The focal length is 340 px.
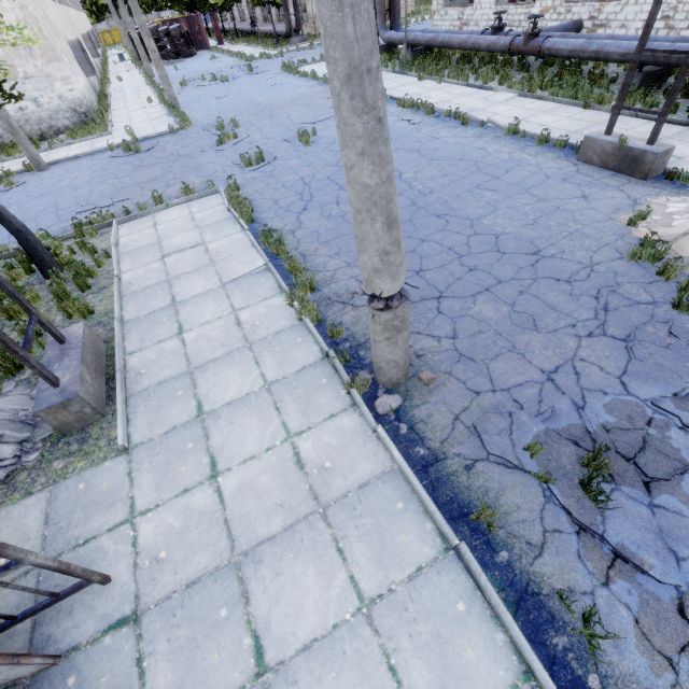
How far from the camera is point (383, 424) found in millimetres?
4461

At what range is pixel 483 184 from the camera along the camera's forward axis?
28.5ft

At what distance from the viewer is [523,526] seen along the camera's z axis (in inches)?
137

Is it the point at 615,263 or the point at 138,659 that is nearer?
the point at 138,659

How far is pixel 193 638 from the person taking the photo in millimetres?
3205

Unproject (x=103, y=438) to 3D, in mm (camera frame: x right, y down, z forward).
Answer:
(-3399, 1331, 4867)

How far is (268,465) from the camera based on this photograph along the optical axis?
4.28 m

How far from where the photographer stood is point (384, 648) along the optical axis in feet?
9.82

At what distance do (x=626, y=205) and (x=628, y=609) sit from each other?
7.57 meters

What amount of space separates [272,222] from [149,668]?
823cm

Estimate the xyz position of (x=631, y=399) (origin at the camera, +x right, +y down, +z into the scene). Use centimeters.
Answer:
(355, 69, 426)

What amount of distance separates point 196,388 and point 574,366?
17.9 ft

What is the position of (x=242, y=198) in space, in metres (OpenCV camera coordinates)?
(-2.78, -3.99, 9.42)

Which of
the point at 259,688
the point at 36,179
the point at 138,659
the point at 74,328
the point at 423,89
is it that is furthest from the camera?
the point at 423,89

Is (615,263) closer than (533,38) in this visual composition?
Yes

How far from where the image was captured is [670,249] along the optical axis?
561 centimetres

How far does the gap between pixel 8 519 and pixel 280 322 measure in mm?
4344

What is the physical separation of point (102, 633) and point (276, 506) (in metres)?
1.91

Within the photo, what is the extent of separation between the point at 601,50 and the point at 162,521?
18.7m

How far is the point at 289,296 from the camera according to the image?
6.09 metres

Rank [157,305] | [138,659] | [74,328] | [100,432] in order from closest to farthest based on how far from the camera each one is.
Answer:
[138,659] < [100,432] < [74,328] < [157,305]

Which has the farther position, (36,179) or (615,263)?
(36,179)

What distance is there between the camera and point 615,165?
26.8ft
